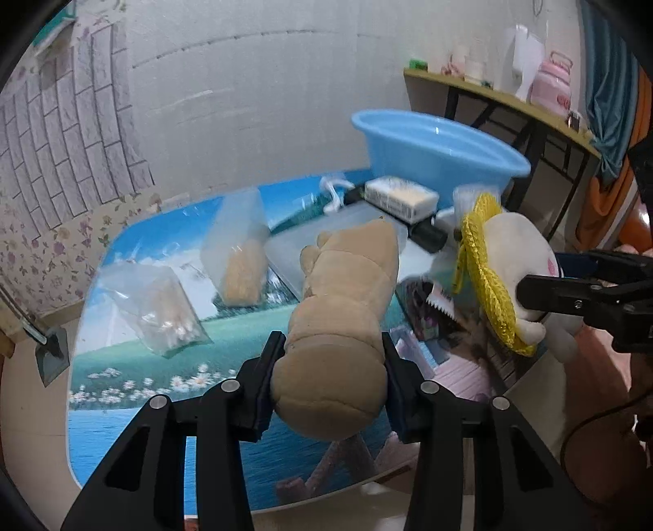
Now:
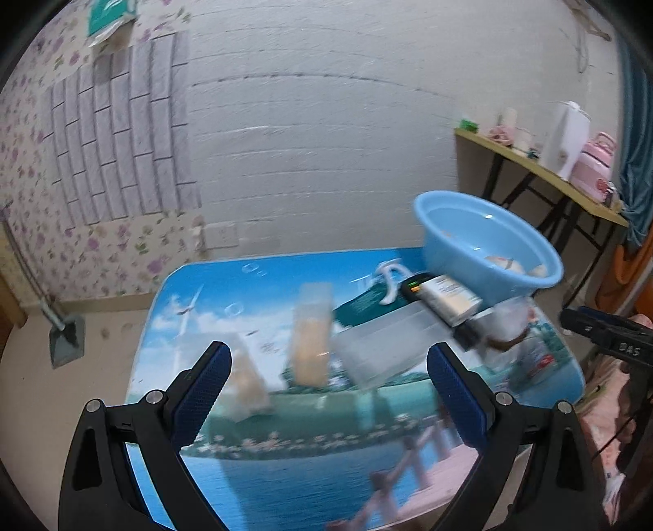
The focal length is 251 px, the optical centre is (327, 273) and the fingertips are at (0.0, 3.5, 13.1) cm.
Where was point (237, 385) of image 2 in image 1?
[162, 315]
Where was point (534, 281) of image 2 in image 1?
[493, 164]
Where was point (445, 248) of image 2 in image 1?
[387, 145]
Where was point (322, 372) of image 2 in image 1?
[252, 286]
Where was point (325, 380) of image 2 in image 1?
[259, 294]
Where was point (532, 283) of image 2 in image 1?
[492, 166]
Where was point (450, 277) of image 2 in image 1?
[399, 176]
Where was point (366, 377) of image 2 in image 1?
[301, 279]
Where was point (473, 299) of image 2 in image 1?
[428, 192]
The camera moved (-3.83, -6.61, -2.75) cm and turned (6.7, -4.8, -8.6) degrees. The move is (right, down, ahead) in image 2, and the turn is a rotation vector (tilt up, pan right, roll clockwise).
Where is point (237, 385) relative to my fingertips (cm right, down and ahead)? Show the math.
Same point in image 1: (162, 315)
Lens distortion: too large to triangulate
Depth by eye ≈ 19.5 cm
Right of the camera ≈ -8.0 cm
Down from the camera ≈ 9.9 cm
From the fingertips = (right, down, depth) - fingertips = (-8.0, 9.9, 19.5) - (0.0, 3.5, 13.1) = (-8.0, 6.4, 6.4) cm
Would closing now pinch that exact spot? no
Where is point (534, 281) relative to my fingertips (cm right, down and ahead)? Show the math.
Same point in image 1: (493, 164)
Lens distortion: too large to triangulate
Depth by eye ≈ 20.6 cm
Right of the camera ≈ 22.7 cm
Down from the camera ≈ 0.9 cm
From the fingertips = (right, down, depth) - fingertips = (22.7, 0.9, 20.6) - (0.0, 3.5, 13.1) = (22.7, -2.6, 7.5) cm
Would closing now pinch that exact spot? no
